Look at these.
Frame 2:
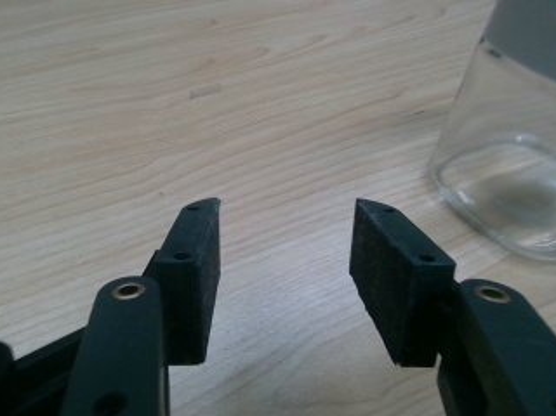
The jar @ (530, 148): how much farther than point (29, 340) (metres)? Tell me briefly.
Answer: I'd say 0.078 m.
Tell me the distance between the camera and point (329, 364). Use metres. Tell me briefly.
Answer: Estimated at 0.127 m.
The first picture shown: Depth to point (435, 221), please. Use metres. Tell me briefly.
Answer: Depth: 0.170 m.
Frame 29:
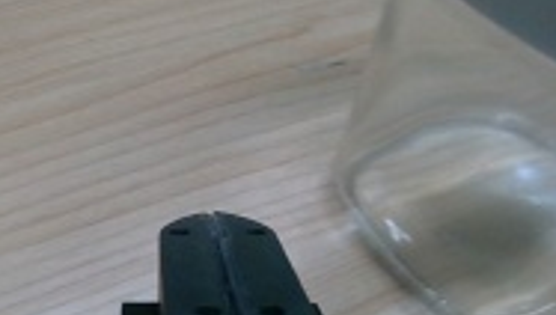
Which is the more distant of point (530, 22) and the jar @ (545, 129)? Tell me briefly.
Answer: I think the jar @ (545, 129).
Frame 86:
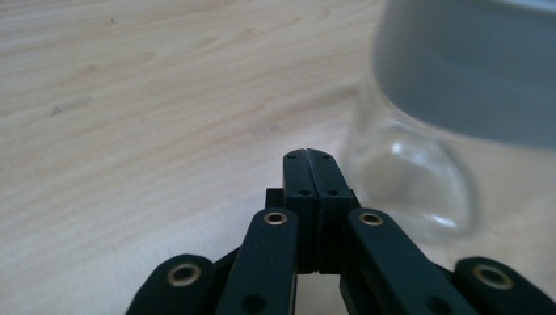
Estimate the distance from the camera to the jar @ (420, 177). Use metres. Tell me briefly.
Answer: About 0.153 m from the camera.
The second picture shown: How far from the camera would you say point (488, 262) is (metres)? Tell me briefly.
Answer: Roughly 0.170 m.
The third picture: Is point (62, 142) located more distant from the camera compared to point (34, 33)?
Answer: no
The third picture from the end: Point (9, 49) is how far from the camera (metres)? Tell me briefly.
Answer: It's 0.277 m away.
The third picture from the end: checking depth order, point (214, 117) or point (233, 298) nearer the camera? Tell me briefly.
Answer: The closer one is point (233, 298).
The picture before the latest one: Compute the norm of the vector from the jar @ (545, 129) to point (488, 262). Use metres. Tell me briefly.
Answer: Somewhere around 0.060 m.
